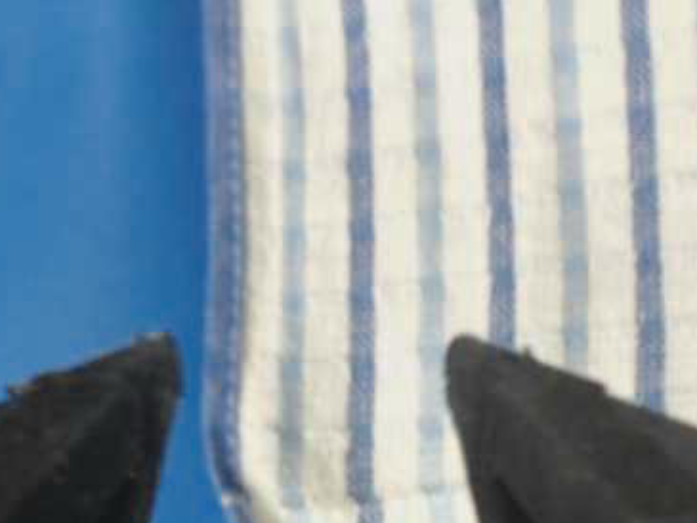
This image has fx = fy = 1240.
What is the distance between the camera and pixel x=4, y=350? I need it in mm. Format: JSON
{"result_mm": 255}

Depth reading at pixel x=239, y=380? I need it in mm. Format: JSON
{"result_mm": 247}

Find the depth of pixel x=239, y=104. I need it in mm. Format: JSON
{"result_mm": 255}

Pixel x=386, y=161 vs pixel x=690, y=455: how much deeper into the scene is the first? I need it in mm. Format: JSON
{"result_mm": 146}

